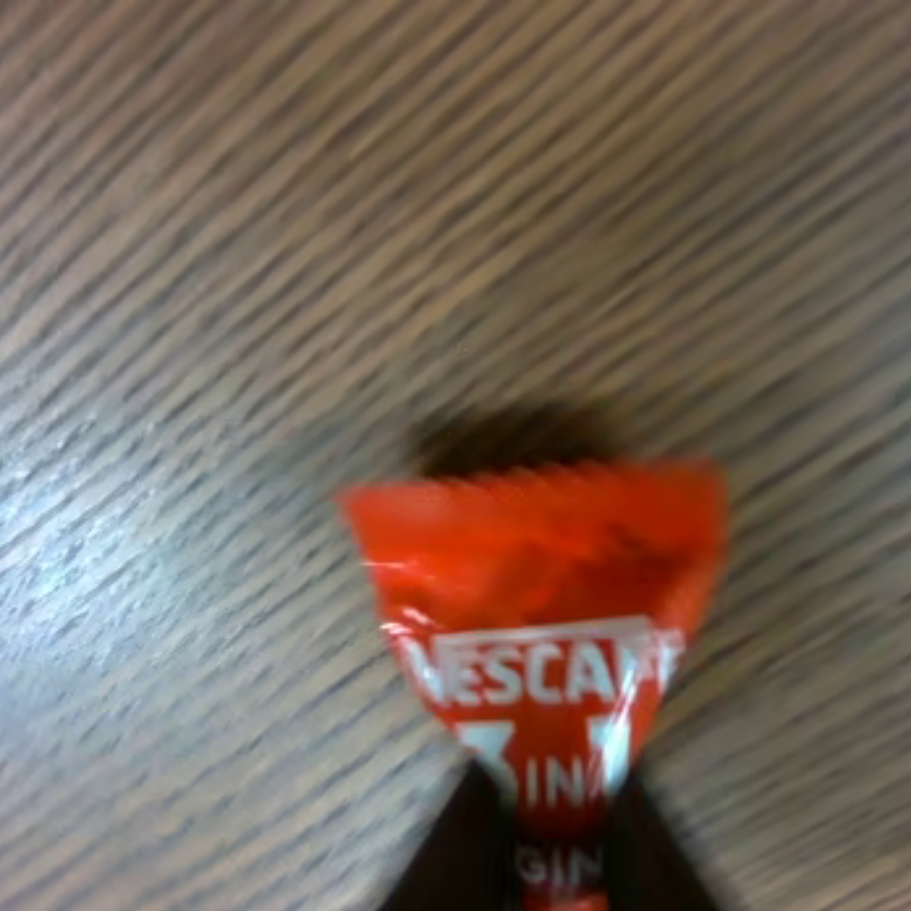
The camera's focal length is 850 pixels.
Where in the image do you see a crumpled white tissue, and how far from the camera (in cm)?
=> I can't see the crumpled white tissue here.
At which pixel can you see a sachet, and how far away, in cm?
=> (535, 603), 7.7 cm
